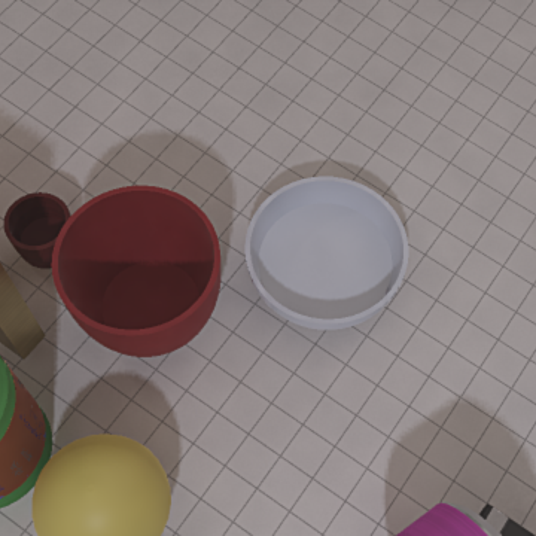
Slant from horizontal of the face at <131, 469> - 37 deg
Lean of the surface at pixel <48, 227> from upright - 90 deg
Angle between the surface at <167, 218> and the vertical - 6 deg
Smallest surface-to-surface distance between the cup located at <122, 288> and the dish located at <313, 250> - 1.6 centimeters
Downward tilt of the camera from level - 65 deg
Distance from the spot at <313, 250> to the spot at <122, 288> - 9.6 centimeters
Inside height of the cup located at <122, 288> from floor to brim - 5.4 centimeters
